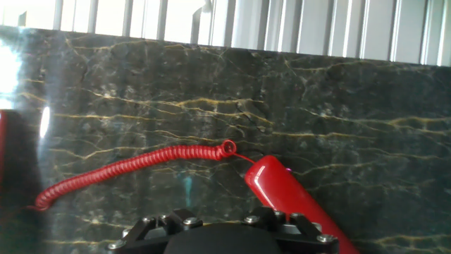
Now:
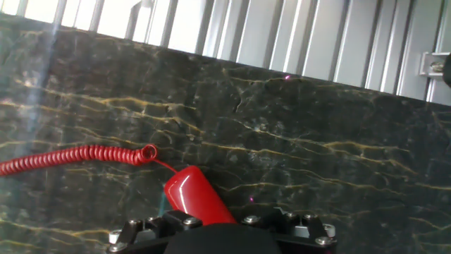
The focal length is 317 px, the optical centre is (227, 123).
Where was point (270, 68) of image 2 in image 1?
[330, 54]
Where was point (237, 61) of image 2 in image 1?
[298, 51]
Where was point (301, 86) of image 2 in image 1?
[362, 68]
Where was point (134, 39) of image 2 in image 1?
[199, 42]
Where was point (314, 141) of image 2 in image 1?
[379, 120]
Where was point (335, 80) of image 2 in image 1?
[394, 59]
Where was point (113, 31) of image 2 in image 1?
[178, 37]
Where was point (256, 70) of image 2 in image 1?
[317, 58]
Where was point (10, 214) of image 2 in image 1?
[106, 216]
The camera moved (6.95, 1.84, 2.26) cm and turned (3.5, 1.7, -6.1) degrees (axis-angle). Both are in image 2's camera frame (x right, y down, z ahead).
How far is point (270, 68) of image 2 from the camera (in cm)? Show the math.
Match in image 1: (330, 54)
Lens distortion: small
Corrected for the turn = (330, 54) rotated by (-3.5, -1.7, 6.1) degrees = (324, 85)
Shift in x = 324 - 270 = 54 px
Pixels from centre = 324 - 227 = 97 px
Depth = (focal length * move right - pixels from centre * move ahead) / shift = (317 * 6.95 - 97 * 2.26) / 54 = (2203.15 - 219.22) / 54 = 1983.93 / 54 = 36.7 cm
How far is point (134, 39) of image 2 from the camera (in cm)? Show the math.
Match in image 1: (199, 42)
Lens distortion: small
Corrected for the turn = (199, 42) rotated by (-3.5, -1.7, 6.1) degrees = (198, 59)
Shift in x = 198 - 134 = 64 px
Pixels from centre = 198 - 227 = -29 px
Depth = (focal length * move right - pixels from centre * move ahead) / shift = (317 * 6.95 - (-29) * 2.26) / 64 = (2203.15 - (-65.54)) / 64 = 2268.69 / 64 = 35.4 cm
